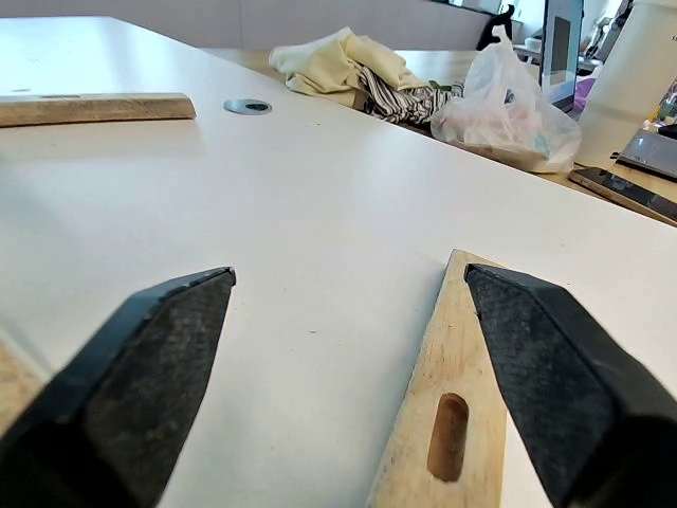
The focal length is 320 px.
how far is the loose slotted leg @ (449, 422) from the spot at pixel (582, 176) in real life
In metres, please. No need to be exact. Taking depth into account, the spot at pixel (582, 176) and the loose slotted leg @ (449, 422) are 0.43 metres apart.
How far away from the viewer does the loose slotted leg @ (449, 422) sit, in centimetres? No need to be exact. The loose slotted leg @ (449, 422) appears at a camera distance of 12 centimetres.
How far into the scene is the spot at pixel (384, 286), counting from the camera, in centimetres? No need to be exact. From where the picture was taken, the spot at pixel (384, 286) is about 19 centimetres away.
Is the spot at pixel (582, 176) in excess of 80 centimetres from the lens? no
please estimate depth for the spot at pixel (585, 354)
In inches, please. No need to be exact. From the lens, the spot at pixel (585, 354) is about 2 inches away.
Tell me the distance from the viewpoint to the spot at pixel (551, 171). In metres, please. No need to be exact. The range from the camera to the spot at pixel (551, 171) is 0.42 metres.
